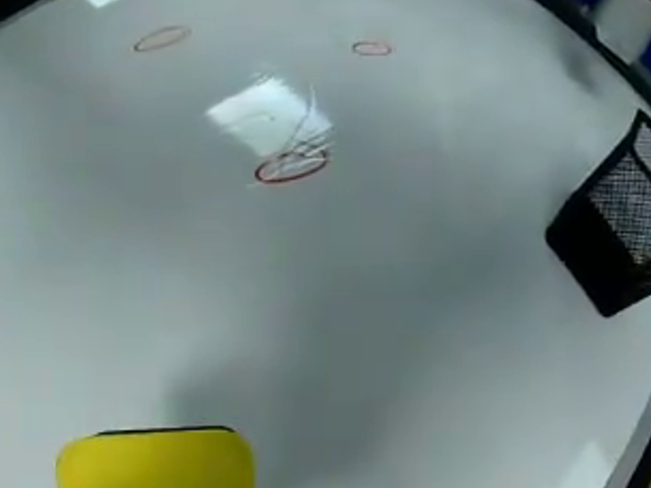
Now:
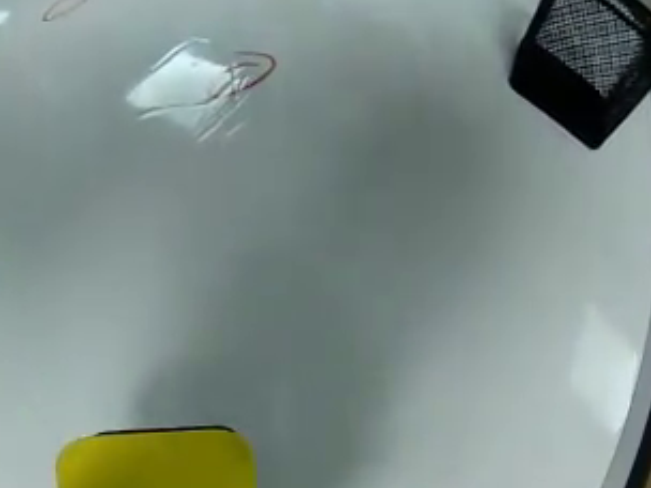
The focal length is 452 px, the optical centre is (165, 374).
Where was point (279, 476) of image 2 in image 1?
out of view
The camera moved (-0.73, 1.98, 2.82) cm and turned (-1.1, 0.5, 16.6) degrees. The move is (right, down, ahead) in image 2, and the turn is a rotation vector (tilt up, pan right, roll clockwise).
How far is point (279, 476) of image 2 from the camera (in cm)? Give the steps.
Same point in image 1: out of view, so can't triangulate
Depth by eye ≈ 15.9 cm
